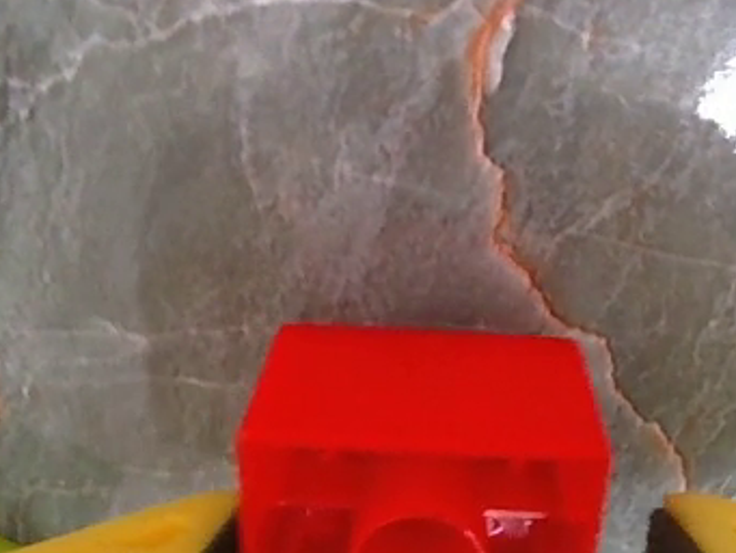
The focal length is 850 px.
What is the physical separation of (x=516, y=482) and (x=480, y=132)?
0.03 metres

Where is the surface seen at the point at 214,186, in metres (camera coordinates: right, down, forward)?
(-0.016, -0.009, 0.089)

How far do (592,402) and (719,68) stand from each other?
35 millimetres

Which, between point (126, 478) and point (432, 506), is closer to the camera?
point (432, 506)

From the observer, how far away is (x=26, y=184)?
90 mm

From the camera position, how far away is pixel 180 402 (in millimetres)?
101

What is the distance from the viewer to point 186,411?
0.10 m

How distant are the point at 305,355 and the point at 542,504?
2.7 centimetres

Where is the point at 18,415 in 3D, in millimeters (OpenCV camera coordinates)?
(-40, 16, 103)

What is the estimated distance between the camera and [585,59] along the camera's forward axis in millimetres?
80

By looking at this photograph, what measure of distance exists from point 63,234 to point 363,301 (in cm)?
3.2

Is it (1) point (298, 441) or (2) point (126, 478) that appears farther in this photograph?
(2) point (126, 478)

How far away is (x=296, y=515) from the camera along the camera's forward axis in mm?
77

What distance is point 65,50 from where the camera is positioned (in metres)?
0.08

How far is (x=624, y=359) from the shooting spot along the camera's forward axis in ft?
0.31

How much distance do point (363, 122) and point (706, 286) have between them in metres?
0.04

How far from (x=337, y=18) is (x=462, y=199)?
22 mm

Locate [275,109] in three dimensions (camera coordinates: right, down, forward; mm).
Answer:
(-9, -17, 85)

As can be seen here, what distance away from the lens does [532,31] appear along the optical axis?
79 millimetres

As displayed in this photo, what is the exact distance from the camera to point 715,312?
0.296 ft
